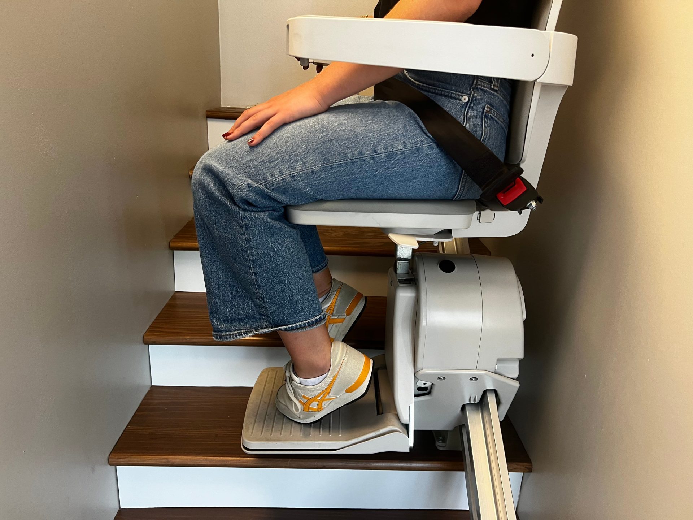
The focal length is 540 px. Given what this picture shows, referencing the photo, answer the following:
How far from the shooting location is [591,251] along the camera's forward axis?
0.91m

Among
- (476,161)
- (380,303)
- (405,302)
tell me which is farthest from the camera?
(380,303)

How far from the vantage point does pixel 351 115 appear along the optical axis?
77cm

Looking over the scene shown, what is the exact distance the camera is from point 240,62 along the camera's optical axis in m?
1.86

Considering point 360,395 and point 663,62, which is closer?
point 663,62

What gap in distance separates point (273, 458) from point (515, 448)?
1.66 feet

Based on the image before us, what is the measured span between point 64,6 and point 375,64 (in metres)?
0.56

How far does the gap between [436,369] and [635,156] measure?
46 centimetres

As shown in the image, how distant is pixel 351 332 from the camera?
1.24 metres

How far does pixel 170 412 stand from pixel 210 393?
106 mm

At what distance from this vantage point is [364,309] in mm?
1328

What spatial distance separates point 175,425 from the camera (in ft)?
3.73

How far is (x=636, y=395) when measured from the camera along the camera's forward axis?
2.49 ft

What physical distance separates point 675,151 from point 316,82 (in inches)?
19.6

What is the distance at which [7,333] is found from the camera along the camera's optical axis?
2.43 feet

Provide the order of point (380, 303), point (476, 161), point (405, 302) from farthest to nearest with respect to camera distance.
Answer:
point (380, 303), point (405, 302), point (476, 161)

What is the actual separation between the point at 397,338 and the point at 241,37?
133cm

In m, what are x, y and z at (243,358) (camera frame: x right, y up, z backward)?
(-0.24, -0.23, -1.27)

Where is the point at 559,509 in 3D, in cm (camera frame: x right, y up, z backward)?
(38, -45, -96)

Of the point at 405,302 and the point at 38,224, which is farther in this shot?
the point at 405,302

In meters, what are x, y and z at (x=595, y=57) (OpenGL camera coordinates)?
(0.43, 0.35, -0.93)

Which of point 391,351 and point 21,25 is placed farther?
point 391,351

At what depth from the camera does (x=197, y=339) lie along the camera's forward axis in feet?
3.92
